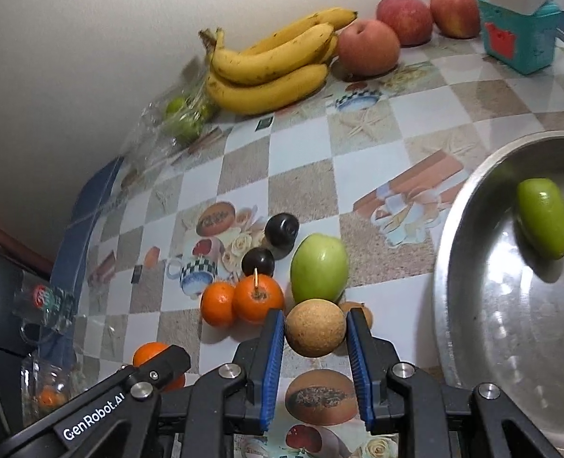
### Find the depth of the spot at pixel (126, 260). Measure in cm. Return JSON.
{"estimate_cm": 35.4}

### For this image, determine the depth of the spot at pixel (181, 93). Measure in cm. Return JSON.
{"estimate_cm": 44.7}

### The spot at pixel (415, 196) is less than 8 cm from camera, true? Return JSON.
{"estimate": false}

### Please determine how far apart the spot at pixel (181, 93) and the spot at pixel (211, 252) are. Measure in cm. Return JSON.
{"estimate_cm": 33.1}

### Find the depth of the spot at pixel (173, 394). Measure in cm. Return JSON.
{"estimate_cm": 7.3}

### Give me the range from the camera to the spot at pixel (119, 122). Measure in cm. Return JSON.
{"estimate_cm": 51.9}

